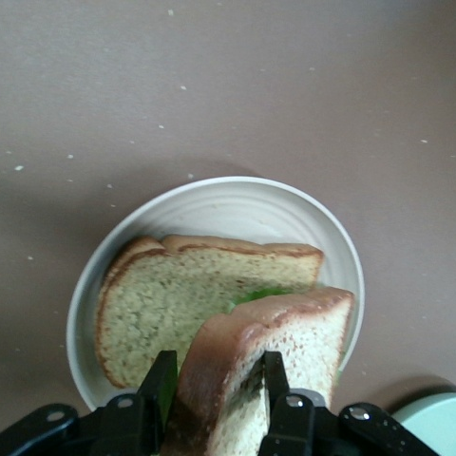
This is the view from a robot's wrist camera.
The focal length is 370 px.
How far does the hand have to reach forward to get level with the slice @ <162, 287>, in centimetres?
6.5cm.
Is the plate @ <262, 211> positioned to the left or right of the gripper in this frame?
Right.
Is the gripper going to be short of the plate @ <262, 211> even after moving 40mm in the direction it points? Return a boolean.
True
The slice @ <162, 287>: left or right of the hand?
Left.
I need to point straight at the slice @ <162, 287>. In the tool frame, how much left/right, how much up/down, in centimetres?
4.0cm to the left / 2.3cm up.
